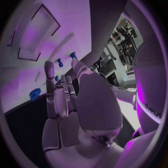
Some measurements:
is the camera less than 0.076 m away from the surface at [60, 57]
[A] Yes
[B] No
[B]
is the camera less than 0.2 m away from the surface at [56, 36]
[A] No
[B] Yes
[B]
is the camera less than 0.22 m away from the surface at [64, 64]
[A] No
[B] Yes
[B]
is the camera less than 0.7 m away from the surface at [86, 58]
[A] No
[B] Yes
[B]
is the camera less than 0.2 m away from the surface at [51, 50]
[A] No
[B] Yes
[B]
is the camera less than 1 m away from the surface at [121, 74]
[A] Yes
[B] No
[B]
